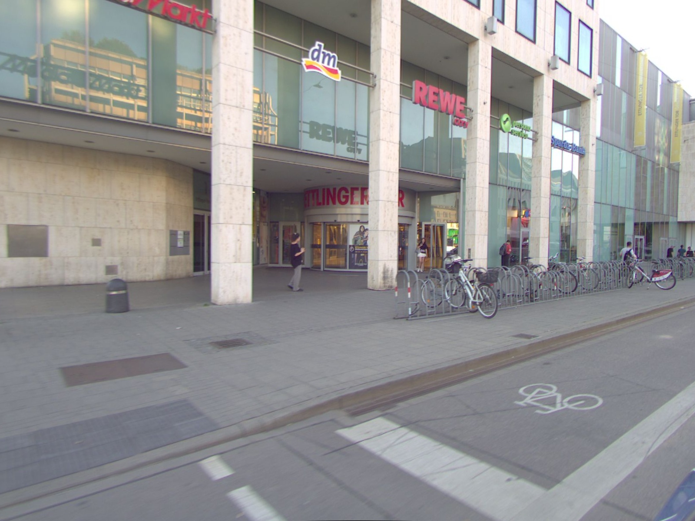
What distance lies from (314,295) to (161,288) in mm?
4927

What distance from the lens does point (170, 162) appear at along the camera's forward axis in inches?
616

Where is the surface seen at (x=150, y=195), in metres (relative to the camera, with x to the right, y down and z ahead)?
(-6.78, -2.17, 15.13)

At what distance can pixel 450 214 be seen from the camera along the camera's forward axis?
2259 centimetres

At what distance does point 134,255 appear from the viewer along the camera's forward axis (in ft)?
48.7

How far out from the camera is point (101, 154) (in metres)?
14.1

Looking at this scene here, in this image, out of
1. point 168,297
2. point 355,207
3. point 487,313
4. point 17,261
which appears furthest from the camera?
point 355,207

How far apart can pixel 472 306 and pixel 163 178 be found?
11.6m

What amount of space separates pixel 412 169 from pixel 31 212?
45.7ft

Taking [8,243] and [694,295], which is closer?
[694,295]

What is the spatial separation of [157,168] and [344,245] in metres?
9.25

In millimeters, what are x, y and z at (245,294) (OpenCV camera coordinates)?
(-2516, 808, 10773)

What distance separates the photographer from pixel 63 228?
13.5 meters

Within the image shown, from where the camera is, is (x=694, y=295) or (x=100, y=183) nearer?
(x=694, y=295)

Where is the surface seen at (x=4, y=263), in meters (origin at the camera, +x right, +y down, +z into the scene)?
(-9.73, 0.08, 12.58)

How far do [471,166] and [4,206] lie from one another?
15.3m

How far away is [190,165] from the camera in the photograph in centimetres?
1681

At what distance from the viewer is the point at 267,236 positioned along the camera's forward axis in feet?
82.1

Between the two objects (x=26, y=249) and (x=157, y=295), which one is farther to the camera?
(x=26, y=249)

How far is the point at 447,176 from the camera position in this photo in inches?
819

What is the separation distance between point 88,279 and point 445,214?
16.3 metres

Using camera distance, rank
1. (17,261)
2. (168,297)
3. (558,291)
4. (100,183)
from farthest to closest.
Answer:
(100,183), (17,261), (558,291), (168,297)

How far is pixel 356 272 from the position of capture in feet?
63.3
